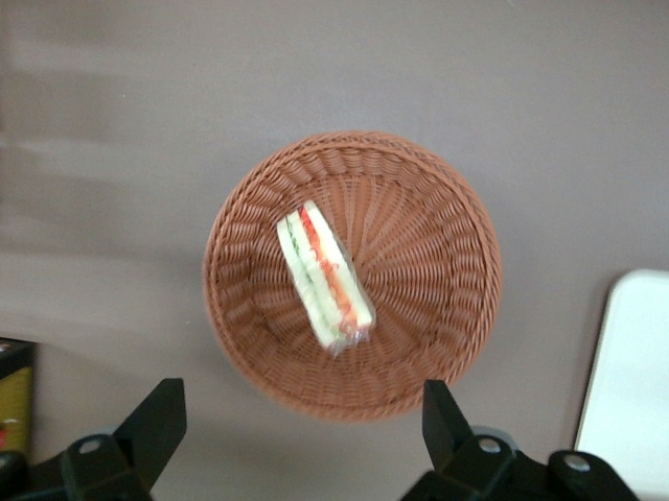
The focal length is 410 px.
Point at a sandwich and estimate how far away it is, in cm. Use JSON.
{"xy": [324, 277], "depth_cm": 35.5}
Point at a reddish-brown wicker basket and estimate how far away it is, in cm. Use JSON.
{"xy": [440, 272], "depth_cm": 44.0}
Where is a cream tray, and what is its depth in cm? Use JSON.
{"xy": [631, 397], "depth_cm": 47.2}
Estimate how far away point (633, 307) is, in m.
0.46
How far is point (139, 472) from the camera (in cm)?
11.5
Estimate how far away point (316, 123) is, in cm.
43.1
